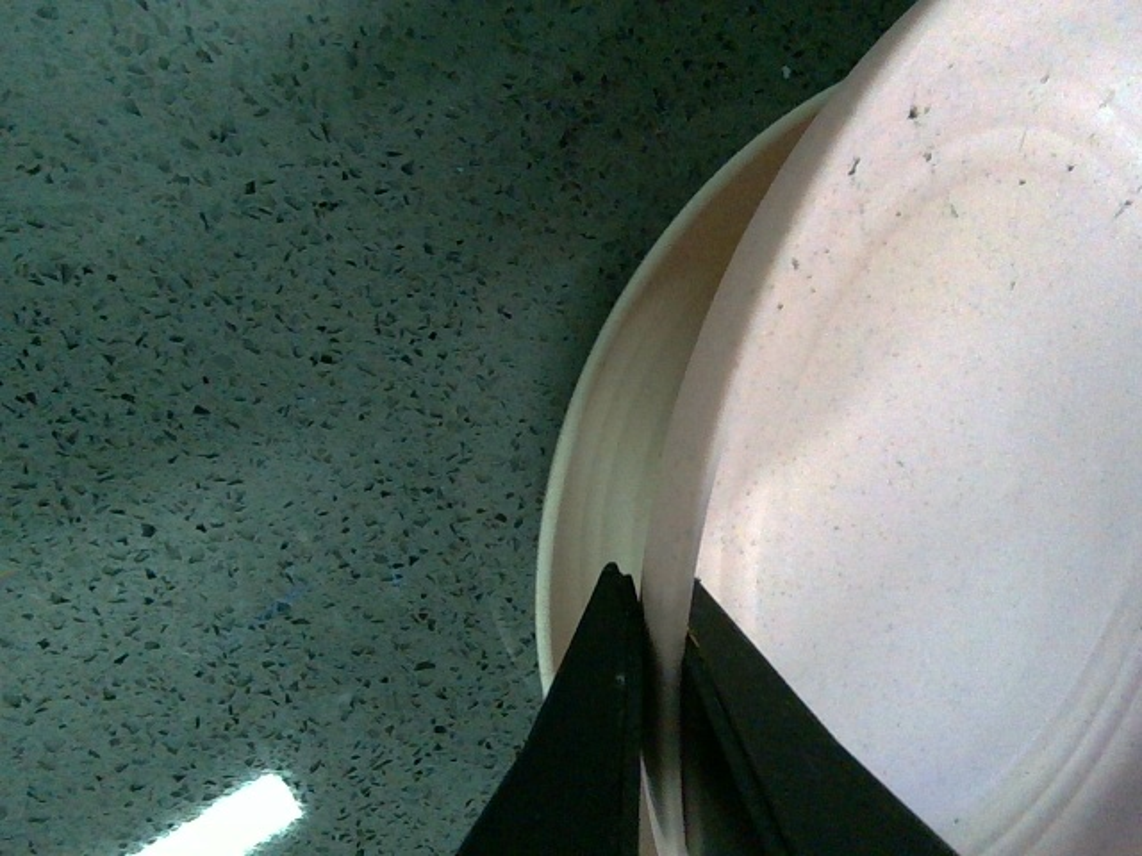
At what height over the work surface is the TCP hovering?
I'd estimate 2.5 in.

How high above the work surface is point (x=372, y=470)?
Its height is 0.0 in.

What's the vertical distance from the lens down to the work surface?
It's 6.0 in up.

